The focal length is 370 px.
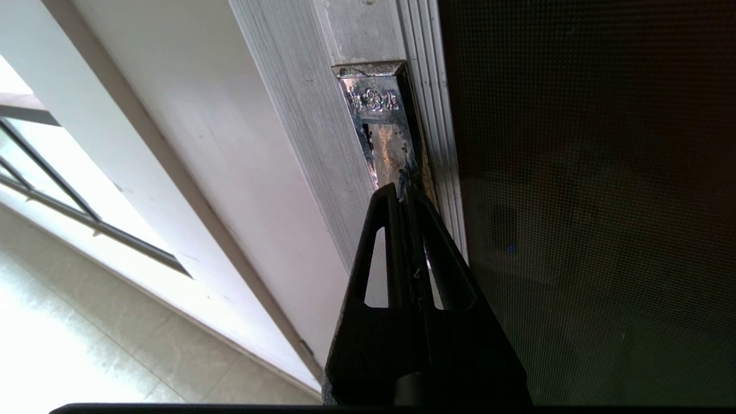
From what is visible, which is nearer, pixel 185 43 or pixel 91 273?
pixel 185 43

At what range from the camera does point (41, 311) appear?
8.081ft

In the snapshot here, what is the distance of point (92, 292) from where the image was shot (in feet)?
8.019

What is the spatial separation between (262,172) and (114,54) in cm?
31.0

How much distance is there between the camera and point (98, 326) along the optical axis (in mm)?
2197

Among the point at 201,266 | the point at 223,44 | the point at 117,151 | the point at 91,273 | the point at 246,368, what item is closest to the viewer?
the point at 223,44

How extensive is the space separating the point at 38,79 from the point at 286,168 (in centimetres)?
63.7

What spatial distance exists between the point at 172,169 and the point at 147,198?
0.234 metres

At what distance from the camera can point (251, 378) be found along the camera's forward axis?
5.486 ft

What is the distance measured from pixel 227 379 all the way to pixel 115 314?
1033 mm

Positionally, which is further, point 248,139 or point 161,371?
point 161,371

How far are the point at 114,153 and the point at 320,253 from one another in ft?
1.803

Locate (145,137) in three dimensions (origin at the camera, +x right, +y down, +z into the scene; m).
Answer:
(-0.437, -0.138, 0.726)

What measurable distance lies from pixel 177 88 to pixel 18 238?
3.915m

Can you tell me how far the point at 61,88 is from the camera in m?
0.749

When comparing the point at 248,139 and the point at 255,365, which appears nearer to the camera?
the point at 248,139

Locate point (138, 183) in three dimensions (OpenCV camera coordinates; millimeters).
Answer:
(-566, -62, 913)

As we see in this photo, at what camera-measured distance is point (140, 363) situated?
6.273ft

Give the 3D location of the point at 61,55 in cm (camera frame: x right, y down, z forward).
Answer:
(-53.7, -26.5, 65.1)

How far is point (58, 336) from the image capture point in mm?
2237

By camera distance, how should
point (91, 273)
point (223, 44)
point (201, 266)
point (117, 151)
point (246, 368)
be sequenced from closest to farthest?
1. point (223, 44)
2. point (117, 151)
3. point (201, 266)
4. point (246, 368)
5. point (91, 273)

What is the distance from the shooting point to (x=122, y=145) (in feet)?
2.595

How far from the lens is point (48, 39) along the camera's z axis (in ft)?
2.082
